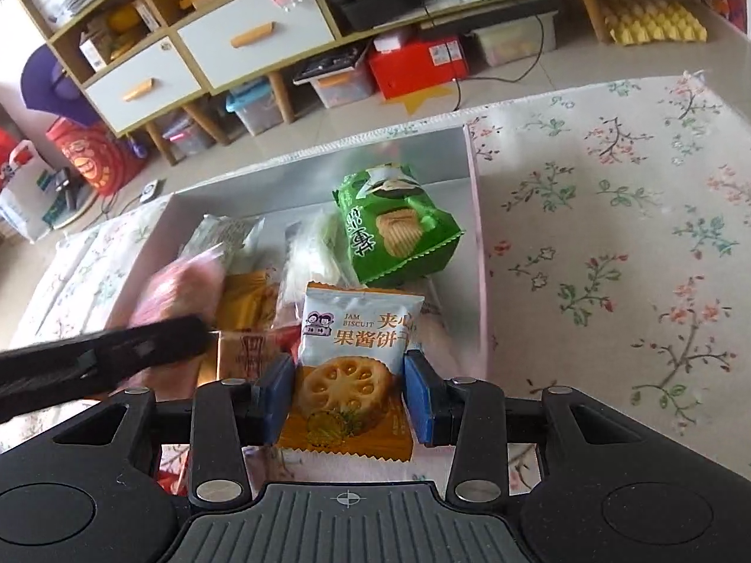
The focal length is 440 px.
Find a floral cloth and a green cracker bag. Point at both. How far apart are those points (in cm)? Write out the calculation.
Floral cloth: at (645, 232), depth ≈ 21.8 cm
Green cracker bag: at (394, 226), depth ≈ 21.9 cm
Offset across the image ≈ 15.2 cm
Depth offset = 21.9 − 21.8 = 0.1 cm
Total distance = √(offset across the image² + depth offset²) = √(15.2² + 0.1²) = 15.2 cm
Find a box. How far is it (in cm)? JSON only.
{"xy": [476, 214], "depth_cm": 22.0}
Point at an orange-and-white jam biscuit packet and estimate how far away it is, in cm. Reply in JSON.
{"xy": [355, 368], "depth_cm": 13.0}
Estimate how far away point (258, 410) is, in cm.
9.1
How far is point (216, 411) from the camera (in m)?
0.080
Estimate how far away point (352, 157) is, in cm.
30.7
